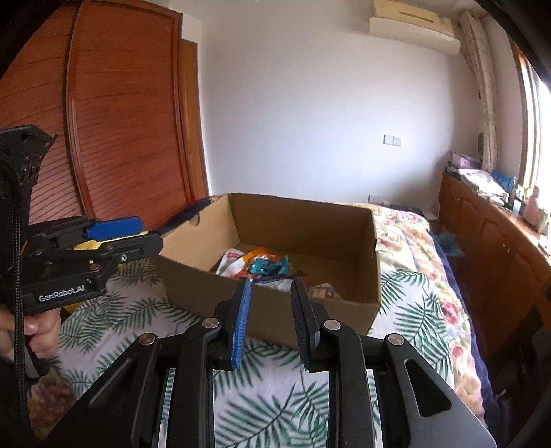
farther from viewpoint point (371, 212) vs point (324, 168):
point (324, 168)
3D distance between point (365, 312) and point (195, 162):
220 centimeters
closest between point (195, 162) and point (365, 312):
point (365, 312)
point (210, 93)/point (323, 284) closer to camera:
point (323, 284)
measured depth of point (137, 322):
29 centimeters
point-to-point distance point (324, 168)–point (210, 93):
143 centimeters
